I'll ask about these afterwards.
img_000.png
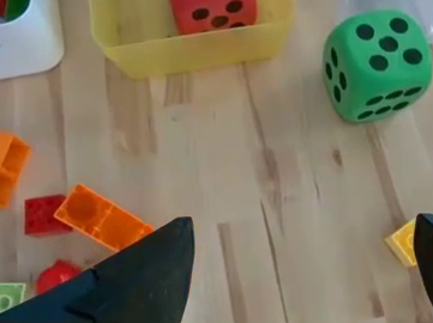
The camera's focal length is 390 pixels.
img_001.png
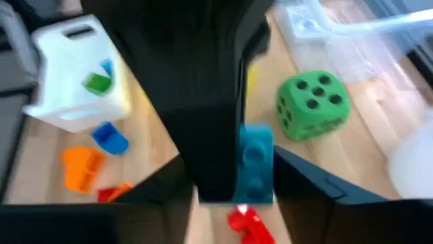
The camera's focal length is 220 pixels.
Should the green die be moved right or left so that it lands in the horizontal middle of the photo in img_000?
Left
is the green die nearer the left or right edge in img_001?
Right
